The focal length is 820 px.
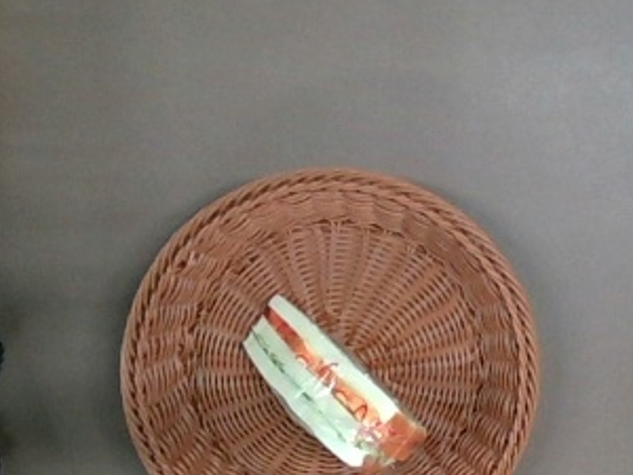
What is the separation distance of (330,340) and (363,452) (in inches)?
3.40

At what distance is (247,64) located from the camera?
614 mm

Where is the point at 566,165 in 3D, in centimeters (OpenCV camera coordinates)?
(18.9, -5.5, 60.4)

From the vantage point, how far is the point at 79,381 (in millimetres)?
645

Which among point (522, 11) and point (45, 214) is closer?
point (522, 11)

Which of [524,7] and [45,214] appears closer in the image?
[524,7]

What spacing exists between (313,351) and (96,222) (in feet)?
0.64

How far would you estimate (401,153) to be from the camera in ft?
2.01

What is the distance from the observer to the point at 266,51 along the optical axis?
61.2cm

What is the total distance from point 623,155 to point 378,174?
0.19m

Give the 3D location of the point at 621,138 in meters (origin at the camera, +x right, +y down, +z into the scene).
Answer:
(0.230, -0.076, 0.599)

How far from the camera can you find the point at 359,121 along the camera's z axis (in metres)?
0.61

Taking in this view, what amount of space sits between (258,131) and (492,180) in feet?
0.58

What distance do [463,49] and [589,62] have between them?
3.75 inches

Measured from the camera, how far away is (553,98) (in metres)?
0.60

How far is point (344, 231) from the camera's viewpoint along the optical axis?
60.6 centimetres

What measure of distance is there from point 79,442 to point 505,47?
1.441 feet

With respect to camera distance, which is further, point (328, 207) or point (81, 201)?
point (81, 201)

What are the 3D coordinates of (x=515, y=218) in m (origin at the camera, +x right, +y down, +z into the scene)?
(0.152, -0.015, 0.611)

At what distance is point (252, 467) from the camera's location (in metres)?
0.63

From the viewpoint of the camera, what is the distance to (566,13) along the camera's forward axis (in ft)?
1.95
